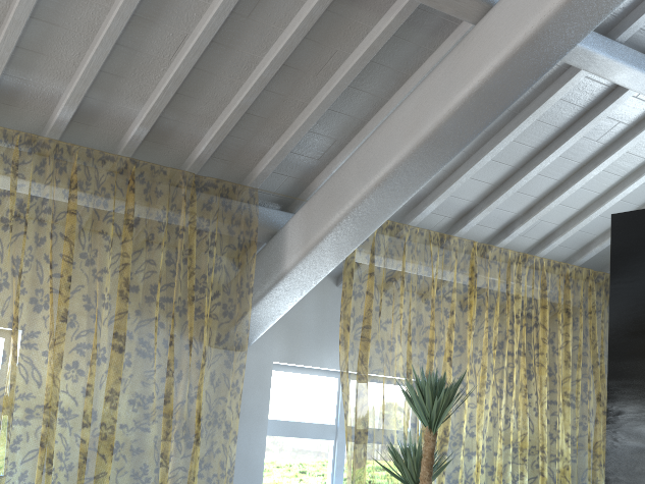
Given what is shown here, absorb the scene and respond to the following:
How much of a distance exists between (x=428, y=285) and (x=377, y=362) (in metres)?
1.44

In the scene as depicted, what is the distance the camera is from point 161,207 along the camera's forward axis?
10565 mm

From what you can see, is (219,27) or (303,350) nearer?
(219,27)

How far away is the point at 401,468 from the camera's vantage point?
4.73 metres

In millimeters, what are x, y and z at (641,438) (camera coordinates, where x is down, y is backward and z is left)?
(1103, -5135, -1783)

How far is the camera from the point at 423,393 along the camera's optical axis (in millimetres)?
4818

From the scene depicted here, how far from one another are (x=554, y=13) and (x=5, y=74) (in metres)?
2.66

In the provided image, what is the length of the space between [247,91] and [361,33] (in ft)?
2.22

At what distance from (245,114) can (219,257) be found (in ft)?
19.9

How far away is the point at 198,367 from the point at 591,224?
17.2 ft

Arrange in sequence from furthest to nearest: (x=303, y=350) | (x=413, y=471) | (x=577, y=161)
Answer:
(x=303, y=350)
(x=577, y=161)
(x=413, y=471)

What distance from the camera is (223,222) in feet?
35.7

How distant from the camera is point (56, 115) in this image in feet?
15.5

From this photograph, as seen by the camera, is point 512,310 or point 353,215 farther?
point 512,310

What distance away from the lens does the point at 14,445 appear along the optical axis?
31.1 ft

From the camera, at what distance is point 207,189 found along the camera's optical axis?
1109 cm

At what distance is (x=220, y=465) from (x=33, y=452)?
7.07 ft

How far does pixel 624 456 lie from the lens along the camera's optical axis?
17.1ft

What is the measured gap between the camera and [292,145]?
5.31 meters

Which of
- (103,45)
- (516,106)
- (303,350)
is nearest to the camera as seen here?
(103,45)

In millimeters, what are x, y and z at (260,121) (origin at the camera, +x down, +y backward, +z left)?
(-688, -5176, 357)

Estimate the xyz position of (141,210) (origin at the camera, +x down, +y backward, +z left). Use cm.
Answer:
(-37, -1057, 214)
